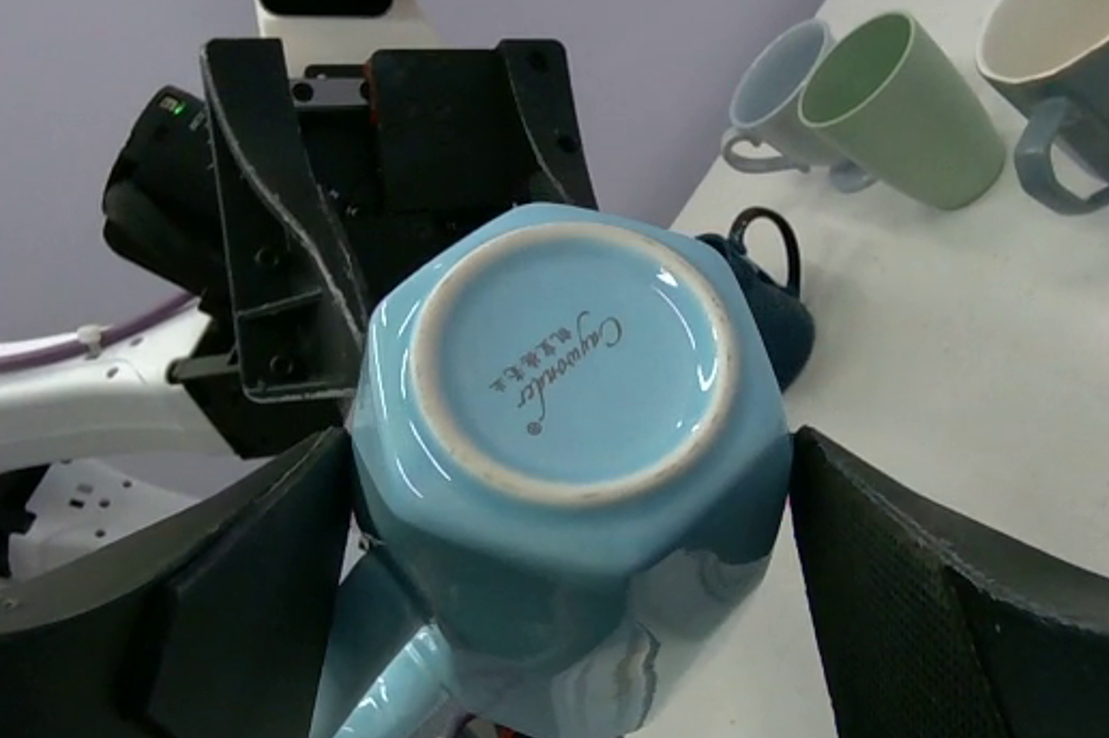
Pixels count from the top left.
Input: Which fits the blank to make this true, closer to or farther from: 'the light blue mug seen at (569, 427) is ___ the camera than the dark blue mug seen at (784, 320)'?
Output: closer to
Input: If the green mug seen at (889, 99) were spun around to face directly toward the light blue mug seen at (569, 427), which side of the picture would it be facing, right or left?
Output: left
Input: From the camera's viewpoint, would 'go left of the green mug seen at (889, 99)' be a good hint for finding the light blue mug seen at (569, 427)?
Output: yes
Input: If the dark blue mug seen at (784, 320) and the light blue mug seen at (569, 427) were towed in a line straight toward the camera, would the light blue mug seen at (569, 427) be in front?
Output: yes
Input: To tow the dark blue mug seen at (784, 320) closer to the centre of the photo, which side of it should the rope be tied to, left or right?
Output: left
